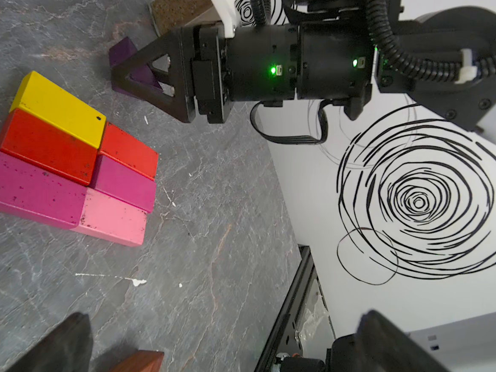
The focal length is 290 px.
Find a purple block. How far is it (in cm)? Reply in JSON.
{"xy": [116, 181], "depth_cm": 23.7}
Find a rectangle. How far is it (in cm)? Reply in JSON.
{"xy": [31, 140], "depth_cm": 18.6}
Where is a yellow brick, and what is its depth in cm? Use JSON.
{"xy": [42, 97], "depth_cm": 20.0}
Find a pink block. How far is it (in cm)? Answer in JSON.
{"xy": [19, 189], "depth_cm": 17.4}
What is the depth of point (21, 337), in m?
0.169
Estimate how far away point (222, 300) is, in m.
0.344
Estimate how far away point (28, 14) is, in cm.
22.0
